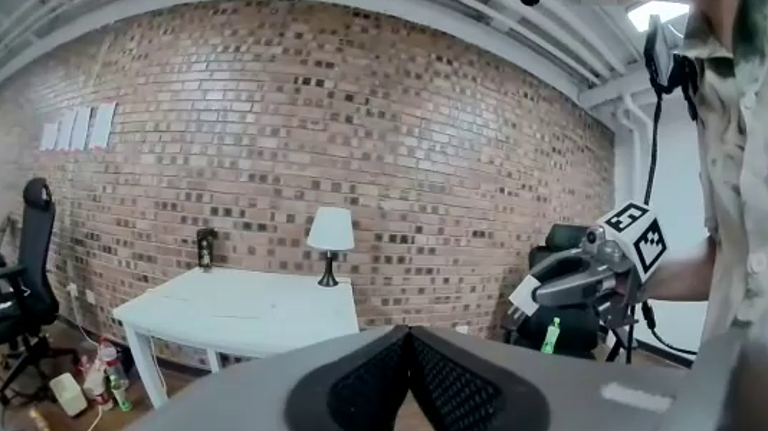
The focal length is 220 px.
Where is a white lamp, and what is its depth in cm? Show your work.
Location: (332, 227)
Endpoints: (308, 239), (344, 251)
Apparent size = √((344 - 308)² + (251 - 239)²) = 38 px
Physical size ≈ 16.2 cm
Depth = focal length × physical size / apparent size = 220 × 16.2 / 38 = 93.8 cm
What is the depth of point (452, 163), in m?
1.250
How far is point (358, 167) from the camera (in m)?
1.080
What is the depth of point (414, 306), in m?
1.220
